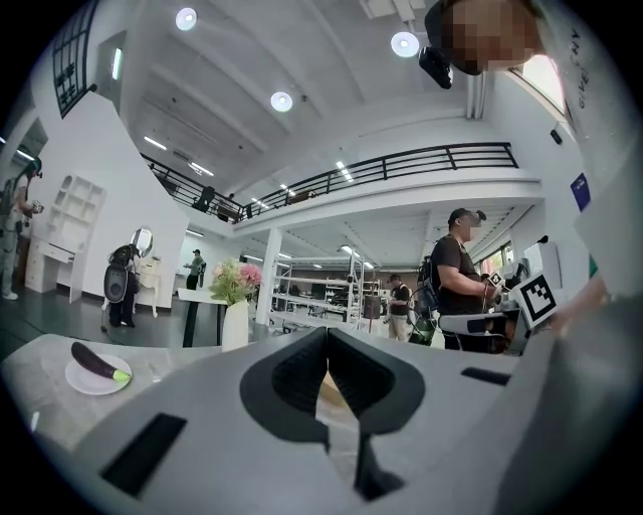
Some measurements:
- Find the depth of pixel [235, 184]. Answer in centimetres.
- 595.8cm
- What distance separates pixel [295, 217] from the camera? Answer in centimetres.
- 316.0cm
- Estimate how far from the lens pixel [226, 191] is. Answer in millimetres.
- 6381mm
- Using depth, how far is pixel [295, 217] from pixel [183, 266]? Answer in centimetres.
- 413.3cm
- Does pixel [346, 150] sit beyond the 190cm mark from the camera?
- Yes
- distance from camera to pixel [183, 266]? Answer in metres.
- 3.813m
